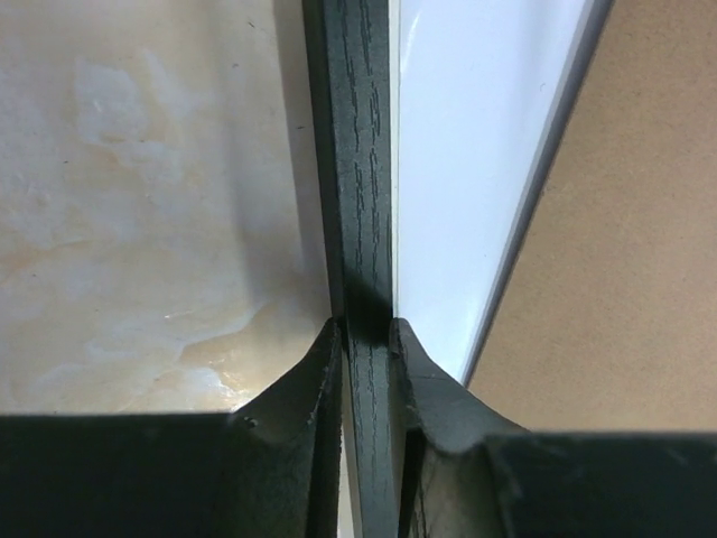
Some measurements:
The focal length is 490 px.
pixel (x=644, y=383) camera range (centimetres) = 23.0
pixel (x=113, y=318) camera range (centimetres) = 12.9
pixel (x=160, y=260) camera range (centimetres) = 12.6
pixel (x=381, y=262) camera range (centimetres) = 13.5
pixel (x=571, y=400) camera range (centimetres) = 21.8
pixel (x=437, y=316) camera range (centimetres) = 16.7
